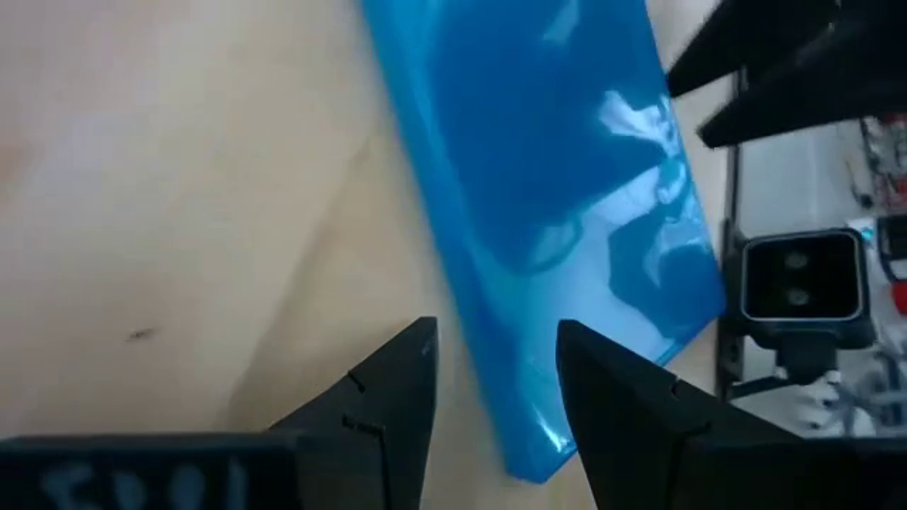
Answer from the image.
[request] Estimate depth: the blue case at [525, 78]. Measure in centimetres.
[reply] 13.7 cm
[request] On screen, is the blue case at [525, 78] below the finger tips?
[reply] no
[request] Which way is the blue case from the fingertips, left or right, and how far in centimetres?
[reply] 1.0 cm to the right
